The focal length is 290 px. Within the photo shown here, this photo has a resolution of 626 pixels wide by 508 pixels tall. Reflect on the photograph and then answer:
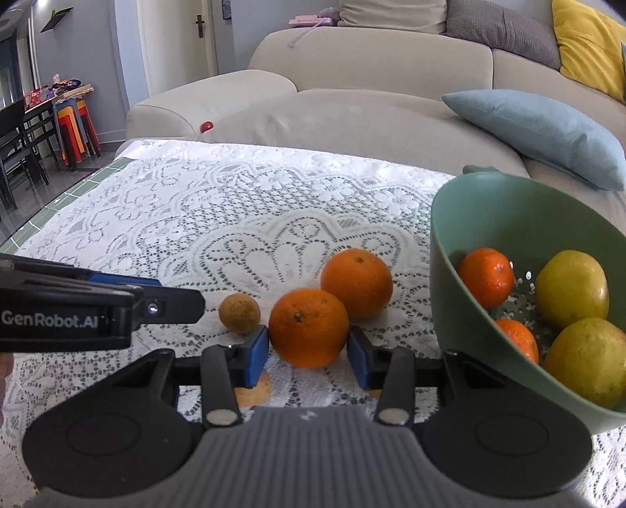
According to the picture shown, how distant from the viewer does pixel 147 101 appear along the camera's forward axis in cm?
66.6

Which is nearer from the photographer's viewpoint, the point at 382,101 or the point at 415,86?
the point at 382,101

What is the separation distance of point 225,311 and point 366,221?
0.532 feet

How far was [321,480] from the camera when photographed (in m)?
0.039

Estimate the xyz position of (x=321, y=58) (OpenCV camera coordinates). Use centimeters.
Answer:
(4.9, -80.2, 94.5)

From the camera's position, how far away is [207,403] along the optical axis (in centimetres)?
6.1

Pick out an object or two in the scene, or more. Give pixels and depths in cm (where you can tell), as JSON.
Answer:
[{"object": "small brownish fruit", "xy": [240, 313], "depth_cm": 17.9}, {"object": "green bowl", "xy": [442, 235]}, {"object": "lace tablecloth", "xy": [196, 219]}]

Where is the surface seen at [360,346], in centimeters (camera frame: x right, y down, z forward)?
(2.0, 3.3, 11.2)

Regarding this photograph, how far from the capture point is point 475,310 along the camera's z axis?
93 millimetres

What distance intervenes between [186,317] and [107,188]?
0.403m

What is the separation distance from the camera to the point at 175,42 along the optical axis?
71.40 inches

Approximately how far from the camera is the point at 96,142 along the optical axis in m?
1.926

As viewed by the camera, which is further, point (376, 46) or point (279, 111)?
point (376, 46)

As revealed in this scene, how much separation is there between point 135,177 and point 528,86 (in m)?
1.224

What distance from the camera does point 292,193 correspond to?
0.329 metres

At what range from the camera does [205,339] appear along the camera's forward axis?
0.604ft

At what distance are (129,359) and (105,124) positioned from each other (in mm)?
2667

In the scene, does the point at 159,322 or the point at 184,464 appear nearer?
the point at 184,464
